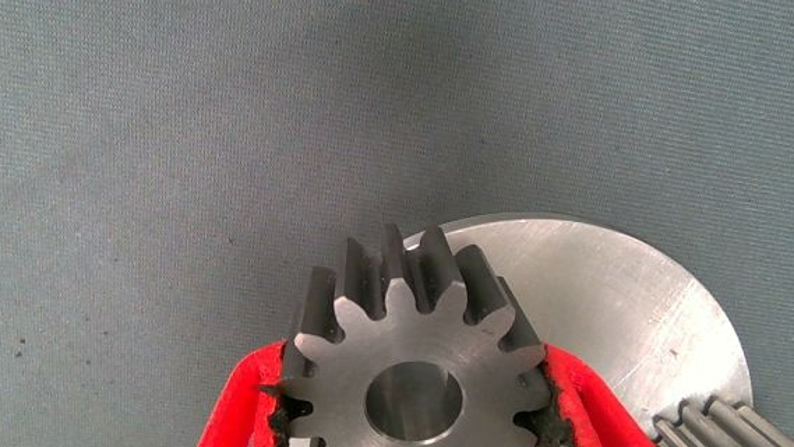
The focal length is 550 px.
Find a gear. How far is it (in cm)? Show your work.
Position in the image: (445, 368)
Edge pixels: (296, 332), (544, 404)
Size in the image = √((544 − 296)² + (404 − 332)²) = 258 px
True size ≈ 3.9 cm
Distance from the camera = focal length × true size ÷ size in the image = 550 × 3.9 ÷ 258 = 8.3 cm
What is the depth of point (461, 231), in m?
0.13
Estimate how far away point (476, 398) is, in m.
0.08
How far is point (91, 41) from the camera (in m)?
0.12
